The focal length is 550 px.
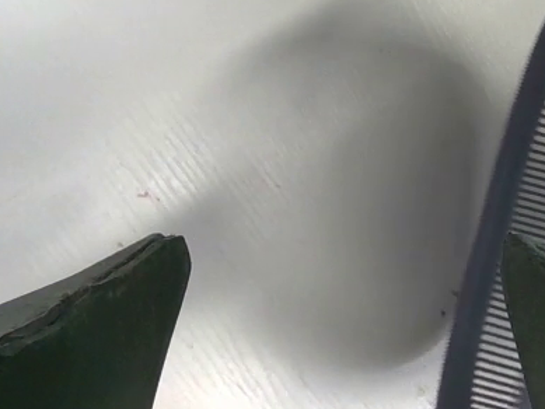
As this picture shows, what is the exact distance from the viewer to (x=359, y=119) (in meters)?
0.334

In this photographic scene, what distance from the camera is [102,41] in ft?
0.934

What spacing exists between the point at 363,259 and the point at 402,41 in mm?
142

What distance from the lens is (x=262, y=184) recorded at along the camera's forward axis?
0.314 m

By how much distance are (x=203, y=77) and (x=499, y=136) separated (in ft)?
0.689

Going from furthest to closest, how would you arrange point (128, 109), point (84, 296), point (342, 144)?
point (342, 144) → point (128, 109) → point (84, 296)

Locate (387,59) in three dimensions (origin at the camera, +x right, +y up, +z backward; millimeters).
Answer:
(73, 92, -339)

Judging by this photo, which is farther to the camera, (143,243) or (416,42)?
(416,42)

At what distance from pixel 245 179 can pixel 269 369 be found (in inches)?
4.26

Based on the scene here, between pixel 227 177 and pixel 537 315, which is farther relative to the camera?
pixel 227 177

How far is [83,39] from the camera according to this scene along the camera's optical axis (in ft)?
0.923

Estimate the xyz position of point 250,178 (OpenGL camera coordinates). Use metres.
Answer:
(-0.012, 0.015, -0.312)

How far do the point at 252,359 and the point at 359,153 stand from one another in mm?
136

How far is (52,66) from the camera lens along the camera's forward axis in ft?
0.911

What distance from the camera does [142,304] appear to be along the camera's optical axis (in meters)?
0.125

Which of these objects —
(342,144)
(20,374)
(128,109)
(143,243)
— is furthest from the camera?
(342,144)

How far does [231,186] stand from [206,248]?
36 mm

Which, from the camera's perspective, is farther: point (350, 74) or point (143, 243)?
point (350, 74)

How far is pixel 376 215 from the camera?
33.9 cm

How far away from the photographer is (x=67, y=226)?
0.282m

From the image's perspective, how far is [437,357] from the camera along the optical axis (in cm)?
35.9

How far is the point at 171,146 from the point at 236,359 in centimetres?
12.2

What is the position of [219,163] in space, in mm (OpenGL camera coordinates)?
(-28, 23, -306)
